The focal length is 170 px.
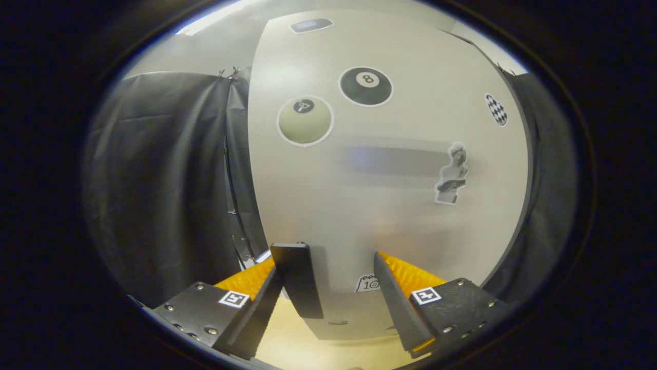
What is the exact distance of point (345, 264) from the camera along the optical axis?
0.136m

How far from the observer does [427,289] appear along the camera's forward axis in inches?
2.59

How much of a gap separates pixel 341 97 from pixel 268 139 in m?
0.067

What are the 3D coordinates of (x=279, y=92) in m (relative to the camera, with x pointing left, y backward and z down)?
(0.042, -0.109, -0.091)

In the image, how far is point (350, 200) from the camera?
124 mm

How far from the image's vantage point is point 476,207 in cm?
12.0

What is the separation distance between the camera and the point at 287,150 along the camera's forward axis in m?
0.119

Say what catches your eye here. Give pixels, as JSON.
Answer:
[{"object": "bright strip light", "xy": [214, 17]}]

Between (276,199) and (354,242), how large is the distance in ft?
0.244

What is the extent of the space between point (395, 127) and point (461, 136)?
6.6 centimetres

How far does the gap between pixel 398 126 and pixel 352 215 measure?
8.6 centimetres

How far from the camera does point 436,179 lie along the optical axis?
0.386 ft

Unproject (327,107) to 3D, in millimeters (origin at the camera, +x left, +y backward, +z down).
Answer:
(4, -110, -71)

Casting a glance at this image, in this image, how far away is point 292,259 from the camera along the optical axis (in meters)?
0.114

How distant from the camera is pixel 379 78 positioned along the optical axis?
10.2cm
